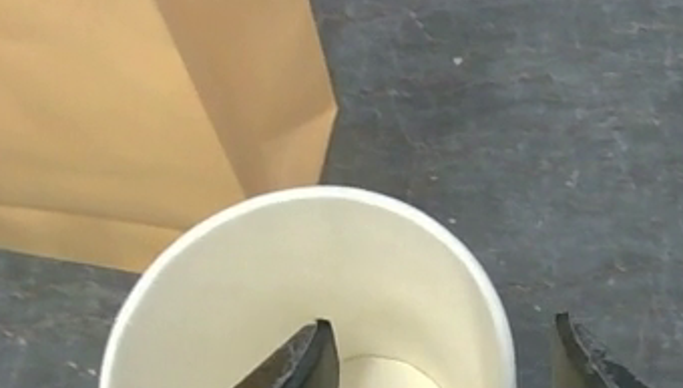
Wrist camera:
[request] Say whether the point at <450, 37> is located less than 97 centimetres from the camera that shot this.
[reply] Yes.
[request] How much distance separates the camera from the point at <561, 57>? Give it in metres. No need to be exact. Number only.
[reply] 0.48
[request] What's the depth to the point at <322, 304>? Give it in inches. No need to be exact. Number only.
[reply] 9
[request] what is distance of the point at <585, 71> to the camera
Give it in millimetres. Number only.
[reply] 472
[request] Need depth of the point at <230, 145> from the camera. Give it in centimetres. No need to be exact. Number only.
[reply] 32
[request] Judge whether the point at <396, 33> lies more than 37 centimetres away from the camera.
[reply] Yes.
